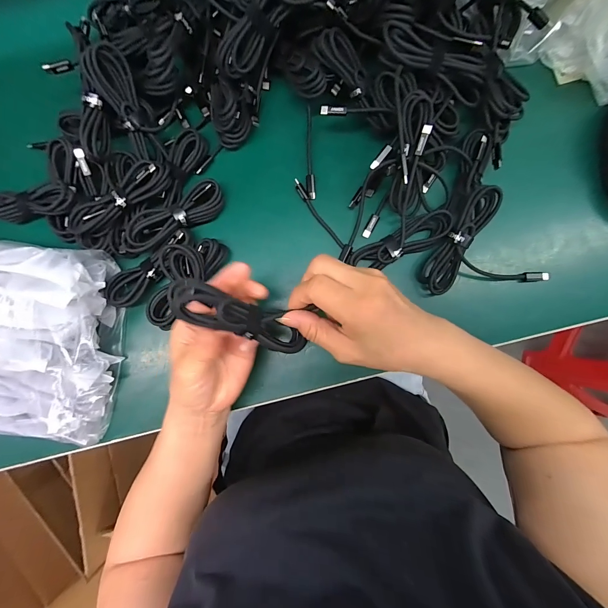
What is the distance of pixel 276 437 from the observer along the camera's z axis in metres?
0.390

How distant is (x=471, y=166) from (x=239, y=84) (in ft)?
0.859

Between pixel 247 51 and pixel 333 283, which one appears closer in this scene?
pixel 333 283

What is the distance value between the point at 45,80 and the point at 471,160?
691mm

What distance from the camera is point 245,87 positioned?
33.2 centimetres

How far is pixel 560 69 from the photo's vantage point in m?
0.332

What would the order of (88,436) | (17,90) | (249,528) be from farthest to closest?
(17,90)
(88,436)
(249,528)

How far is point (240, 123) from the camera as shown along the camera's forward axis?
0.332m

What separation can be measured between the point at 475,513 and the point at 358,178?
31.8 cm

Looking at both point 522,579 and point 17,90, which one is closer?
point 522,579

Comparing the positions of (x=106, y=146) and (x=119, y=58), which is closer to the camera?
(x=119, y=58)

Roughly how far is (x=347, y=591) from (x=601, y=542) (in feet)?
0.551

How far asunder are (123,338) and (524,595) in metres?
0.392

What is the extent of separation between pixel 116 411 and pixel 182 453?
0.382 feet

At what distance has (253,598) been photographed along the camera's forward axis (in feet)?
0.663

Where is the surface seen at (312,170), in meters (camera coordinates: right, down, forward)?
(0.010, -0.150, 0.344)

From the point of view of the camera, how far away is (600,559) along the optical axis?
19.3 centimetres

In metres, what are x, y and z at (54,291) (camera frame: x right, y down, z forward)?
(-0.223, -0.011, 0.274)

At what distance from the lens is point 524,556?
18.9 centimetres

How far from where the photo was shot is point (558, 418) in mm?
265

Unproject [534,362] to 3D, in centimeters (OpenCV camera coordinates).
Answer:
(75.9, 19.2, 100.8)

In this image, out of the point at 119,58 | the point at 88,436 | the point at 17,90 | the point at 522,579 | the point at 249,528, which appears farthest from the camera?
the point at 17,90

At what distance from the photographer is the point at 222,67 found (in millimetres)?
308
